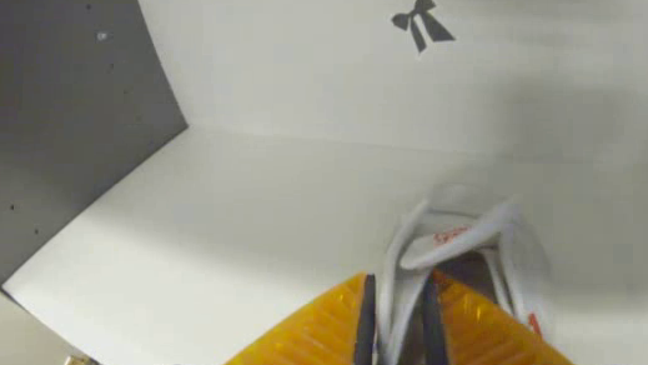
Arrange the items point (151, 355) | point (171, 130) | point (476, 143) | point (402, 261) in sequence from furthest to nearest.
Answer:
point (171, 130), point (476, 143), point (151, 355), point (402, 261)

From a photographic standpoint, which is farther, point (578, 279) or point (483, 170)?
point (483, 170)

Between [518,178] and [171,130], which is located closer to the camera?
[518,178]

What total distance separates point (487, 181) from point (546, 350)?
23.1 centimetres

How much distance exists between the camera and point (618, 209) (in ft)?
0.815

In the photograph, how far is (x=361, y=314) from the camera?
0.126m

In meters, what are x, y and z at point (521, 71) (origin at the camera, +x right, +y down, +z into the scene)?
(0.144, -0.090, 0.256)

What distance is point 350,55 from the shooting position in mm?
296

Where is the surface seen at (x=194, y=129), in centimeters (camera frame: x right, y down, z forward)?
(-14.6, -6.2, 42.4)

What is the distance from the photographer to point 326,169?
1.125 feet

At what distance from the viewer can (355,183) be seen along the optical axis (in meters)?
0.322

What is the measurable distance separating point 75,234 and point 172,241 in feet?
0.326

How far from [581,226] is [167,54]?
39.9 cm

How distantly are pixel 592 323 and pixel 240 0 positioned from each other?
0.359 meters

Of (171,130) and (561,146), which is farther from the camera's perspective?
(171,130)

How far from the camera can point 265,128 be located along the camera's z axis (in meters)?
0.394

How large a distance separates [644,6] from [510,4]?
0.100m

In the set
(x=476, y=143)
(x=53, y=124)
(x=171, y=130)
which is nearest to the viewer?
(x=53, y=124)

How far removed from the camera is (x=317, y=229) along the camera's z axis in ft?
0.927

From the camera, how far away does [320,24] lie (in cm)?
28.2

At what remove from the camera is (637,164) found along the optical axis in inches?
10.95

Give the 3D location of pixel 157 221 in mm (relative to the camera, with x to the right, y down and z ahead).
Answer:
(-135, 40, 303)

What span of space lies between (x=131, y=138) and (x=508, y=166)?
1.134 ft
